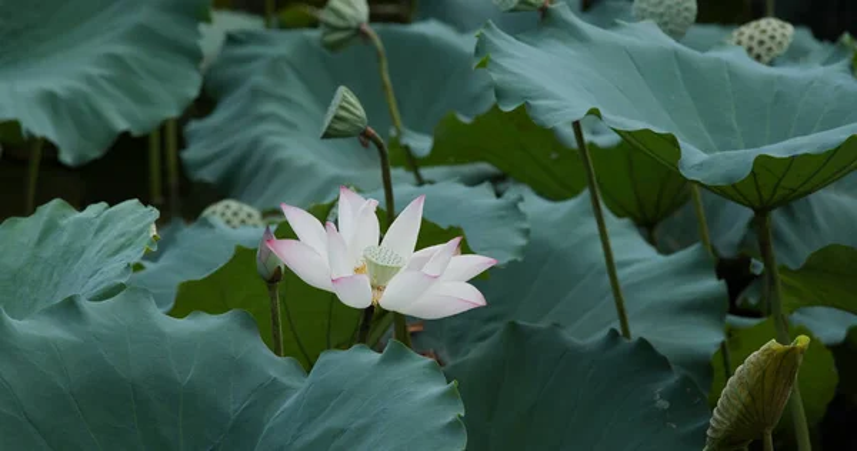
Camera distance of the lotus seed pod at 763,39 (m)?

2.42

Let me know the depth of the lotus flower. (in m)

1.61

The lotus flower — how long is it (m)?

0.19

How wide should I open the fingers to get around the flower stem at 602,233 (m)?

0.01

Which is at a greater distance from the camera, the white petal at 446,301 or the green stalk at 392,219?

green stalk

